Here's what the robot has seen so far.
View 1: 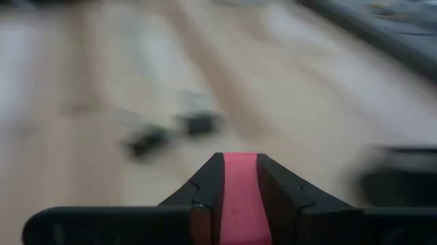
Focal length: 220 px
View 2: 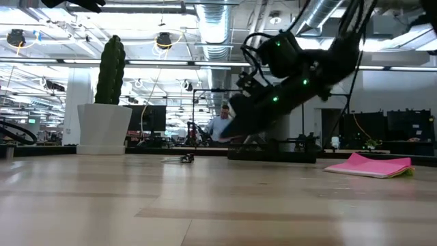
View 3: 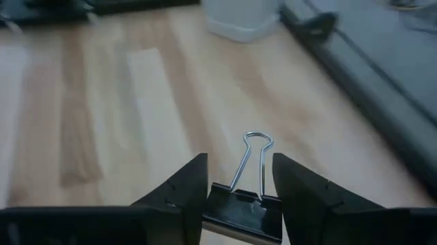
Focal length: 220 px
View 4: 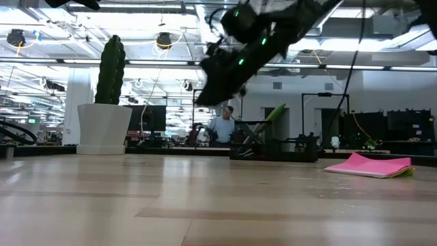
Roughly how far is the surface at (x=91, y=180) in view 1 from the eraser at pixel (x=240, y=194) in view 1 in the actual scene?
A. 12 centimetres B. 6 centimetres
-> A
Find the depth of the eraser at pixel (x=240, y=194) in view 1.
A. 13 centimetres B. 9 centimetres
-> B
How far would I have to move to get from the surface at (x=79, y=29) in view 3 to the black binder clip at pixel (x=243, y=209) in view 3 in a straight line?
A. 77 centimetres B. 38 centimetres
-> B
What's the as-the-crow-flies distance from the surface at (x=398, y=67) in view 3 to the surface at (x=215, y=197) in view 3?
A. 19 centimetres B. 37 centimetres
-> B
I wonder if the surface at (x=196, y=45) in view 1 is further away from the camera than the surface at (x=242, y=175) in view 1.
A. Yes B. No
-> A
